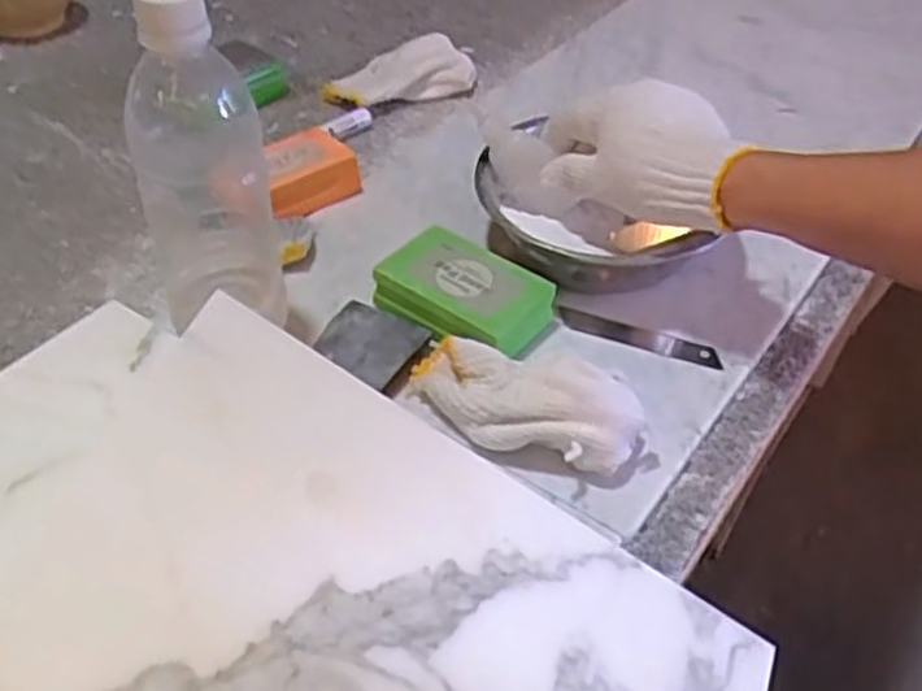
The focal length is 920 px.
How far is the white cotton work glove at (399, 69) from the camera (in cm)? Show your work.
Edge pixels: (324, 98), (469, 56)
Physical size ≈ 12.6 cm
Size in pixels = √((469 - 324)² + (98 - 56)²) = 151 px
Distance = focal length × physical size / size in pixels = 920 × 12.6 / 151 = 76.8 cm
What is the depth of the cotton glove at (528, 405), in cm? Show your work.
Edge pixels: (411, 374), (646, 426)
Physical size ≈ 12.6 cm
Size in pixels = √((646 - 411)² + (426 - 374)²) = 241 px
Distance = focal length × physical size / size in pixels = 920 × 12.6 / 241 = 48.1 cm
